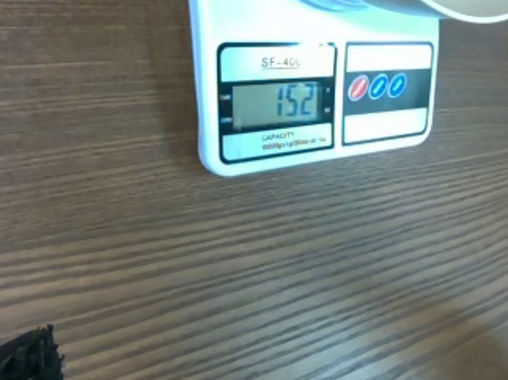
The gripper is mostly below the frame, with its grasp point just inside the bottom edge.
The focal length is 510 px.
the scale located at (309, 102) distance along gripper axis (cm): 17.8
